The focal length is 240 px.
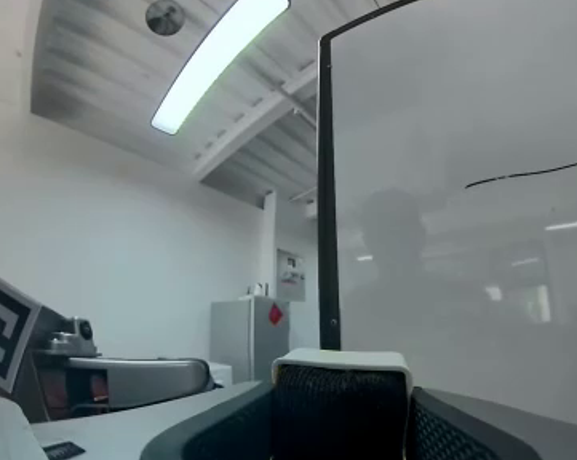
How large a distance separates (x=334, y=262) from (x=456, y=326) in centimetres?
12.5

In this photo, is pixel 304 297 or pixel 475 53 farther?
pixel 304 297

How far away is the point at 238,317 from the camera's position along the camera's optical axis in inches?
85.69

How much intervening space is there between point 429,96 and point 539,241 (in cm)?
18.7

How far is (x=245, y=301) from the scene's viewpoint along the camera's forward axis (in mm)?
2168

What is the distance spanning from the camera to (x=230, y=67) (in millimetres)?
1799

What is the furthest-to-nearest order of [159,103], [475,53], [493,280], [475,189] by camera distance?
[159,103] → [475,53] → [475,189] → [493,280]

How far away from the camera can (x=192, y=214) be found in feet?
9.006

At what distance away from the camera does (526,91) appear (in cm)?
14.7

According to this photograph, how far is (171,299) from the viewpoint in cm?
235.1

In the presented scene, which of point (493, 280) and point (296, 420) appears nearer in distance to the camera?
point (296, 420)

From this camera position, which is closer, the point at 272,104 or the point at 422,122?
the point at 422,122

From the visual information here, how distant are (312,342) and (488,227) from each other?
3.108 m

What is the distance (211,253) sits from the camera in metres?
2.764

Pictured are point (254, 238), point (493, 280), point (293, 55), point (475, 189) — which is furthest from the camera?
point (254, 238)

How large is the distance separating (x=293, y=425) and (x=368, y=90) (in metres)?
0.341

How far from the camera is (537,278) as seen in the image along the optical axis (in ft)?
0.358

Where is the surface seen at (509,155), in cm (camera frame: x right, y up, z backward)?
(17.8, 7.0, -14.7)

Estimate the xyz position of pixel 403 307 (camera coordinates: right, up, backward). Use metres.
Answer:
(0.091, -0.062, -0.171)

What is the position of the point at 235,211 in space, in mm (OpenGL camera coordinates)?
(-665, 235, -3121)

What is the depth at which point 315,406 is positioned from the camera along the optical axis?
0.266 feet

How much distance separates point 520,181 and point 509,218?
3.4 centimetres

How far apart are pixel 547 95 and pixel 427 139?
130mm
